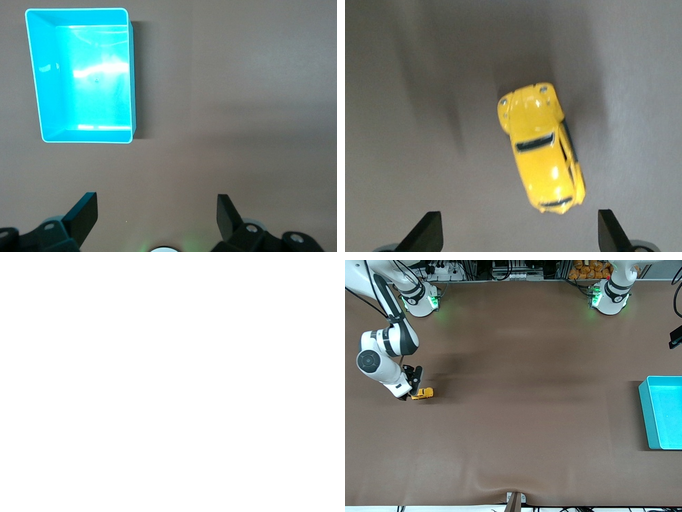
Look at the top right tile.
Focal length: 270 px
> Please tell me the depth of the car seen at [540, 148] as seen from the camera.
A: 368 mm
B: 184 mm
B
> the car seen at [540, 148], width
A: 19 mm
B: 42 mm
B
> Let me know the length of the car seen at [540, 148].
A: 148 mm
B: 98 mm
B
